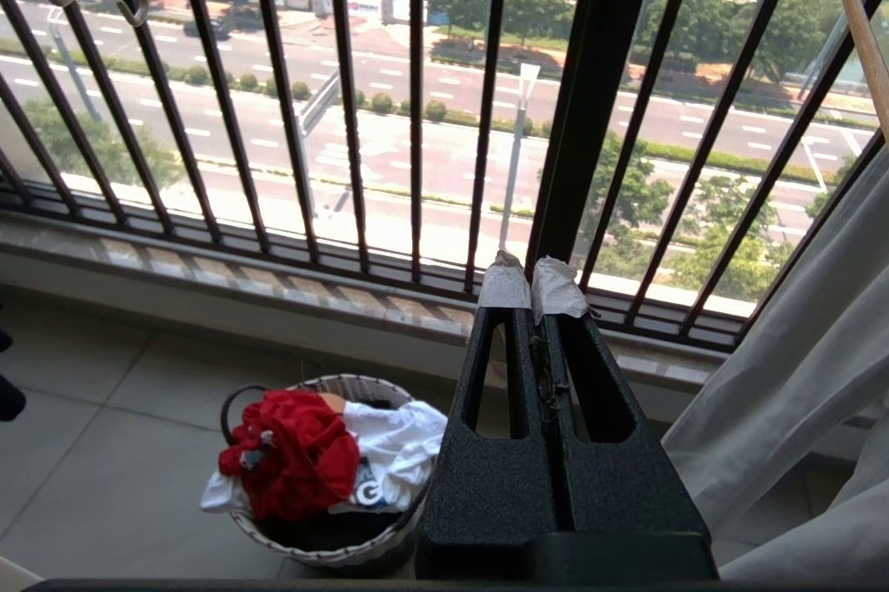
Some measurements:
The red garment is roughly 19.2 centimeters across.
